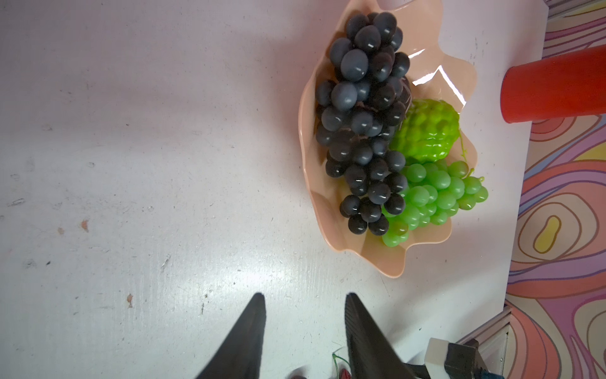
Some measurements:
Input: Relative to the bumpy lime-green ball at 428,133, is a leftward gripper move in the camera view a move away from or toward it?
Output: away from
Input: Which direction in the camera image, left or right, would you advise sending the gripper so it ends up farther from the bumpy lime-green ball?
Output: left
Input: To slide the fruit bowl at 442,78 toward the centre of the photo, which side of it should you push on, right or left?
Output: right
